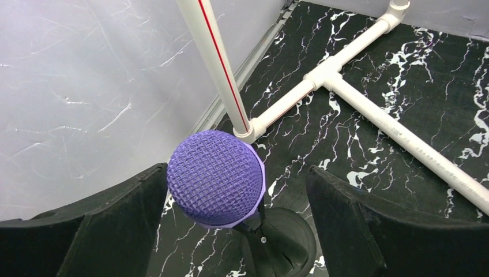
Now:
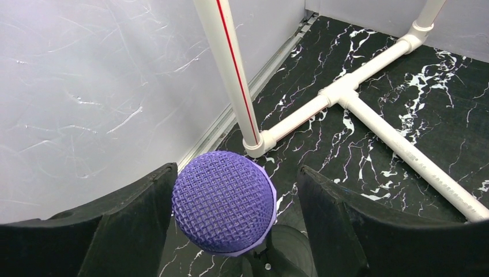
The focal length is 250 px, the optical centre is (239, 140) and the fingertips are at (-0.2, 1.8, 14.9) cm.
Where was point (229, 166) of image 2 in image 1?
[217, 142]
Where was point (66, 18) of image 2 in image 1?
[46, 18]
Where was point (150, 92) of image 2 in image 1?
[138, 88]
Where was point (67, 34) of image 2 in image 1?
[49, 34]
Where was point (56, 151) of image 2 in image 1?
[48, 153]
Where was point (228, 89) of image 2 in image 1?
[214, 80]
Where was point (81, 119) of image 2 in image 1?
[70, 120]
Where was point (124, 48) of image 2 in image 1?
[107, 45]
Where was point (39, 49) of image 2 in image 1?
[21, 51]
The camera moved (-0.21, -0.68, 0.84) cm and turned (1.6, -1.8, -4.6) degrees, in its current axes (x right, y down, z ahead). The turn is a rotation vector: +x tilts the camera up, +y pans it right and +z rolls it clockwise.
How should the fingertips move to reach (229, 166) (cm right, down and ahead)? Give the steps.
Match in image 1: (217, 142)
Lens distortion: small
With the camera's turn undone = (217, 142) rotated by (-1.6, 1.8, 4.6) degrees = (225, 148)
Parallax in y = 148 - 166 = -18 px
Pixels from centre = 148 - 140 = 8 px
Depth = (focal length × move down - pixels from centre × move ahead) / parallax = (250 × (-0.68) - 8 × 0.84) / (-18) = (-170 - 6.72) / (-18) = -176.72 / (-18) = 9.8 cm
Right of the camera = (x - centre x) × depth / focal length = (229 - 239) × 9.8 / 250 = -0.4 cm
Down from the camera = (y - centre y) × depth / focal length = (166 - 140) × 9.8 / 250 = 1.0 cm
Offset = (right, down, depth) - fingertips = (-0.4, 1.0, 9.8) - (-0.2, 1.8, 14.9) = (-0.2, -0.8, -5.1) cm
Between the fingers? no
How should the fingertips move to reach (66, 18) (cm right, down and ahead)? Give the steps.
Match in image 1: (46, 18)
Lens distortion: small
With the camera's turn undone = (46, 18) rotated by (-1.6, 1.8, 4.6) degrees = (70, 15)
Parallax in x = 70 - 66 = 4 px, too small to triangulate
Depth by eye ≈ 23.2 cm
Right of the camera ≈ -16.3 cm
Down from the camera ≈ -11.5 cm
Offset = (right, down, depth) - fingertips = (-16.3, -11.5, 23.2) - (-0.2, 1.8, 14.9) = (-16.1, -13.3, 8.3) cm
Between the fingers? no
